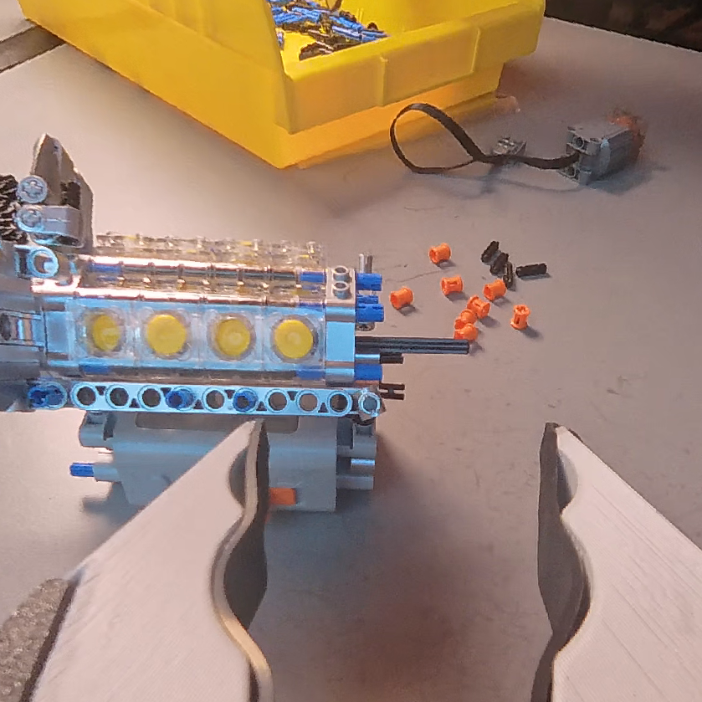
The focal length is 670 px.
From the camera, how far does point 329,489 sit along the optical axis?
20.4 centimetres

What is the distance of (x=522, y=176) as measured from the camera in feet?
1.353

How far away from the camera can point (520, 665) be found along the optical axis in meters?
0.176

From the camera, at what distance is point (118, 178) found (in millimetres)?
382

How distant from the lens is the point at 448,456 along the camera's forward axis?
0.787 ft

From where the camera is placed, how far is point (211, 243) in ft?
0.691

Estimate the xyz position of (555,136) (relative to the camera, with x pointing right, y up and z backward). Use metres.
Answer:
(0.131, 0.125, -0.453)

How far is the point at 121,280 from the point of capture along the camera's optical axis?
19.8 centimetres

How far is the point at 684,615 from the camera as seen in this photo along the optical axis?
0.256 feet

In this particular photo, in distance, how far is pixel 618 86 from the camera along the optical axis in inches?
20.75
